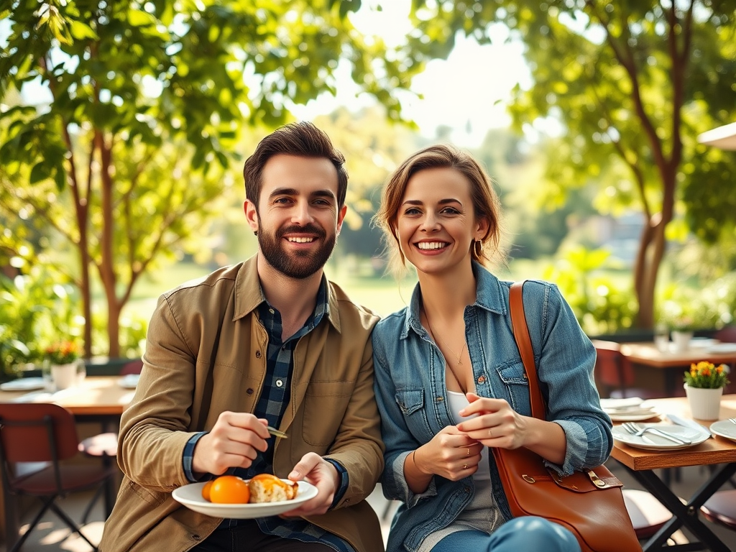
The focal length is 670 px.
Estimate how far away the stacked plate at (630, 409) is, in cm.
294.7
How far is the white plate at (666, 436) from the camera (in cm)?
250.8
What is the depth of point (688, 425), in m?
2.697
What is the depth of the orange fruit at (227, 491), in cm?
171.9
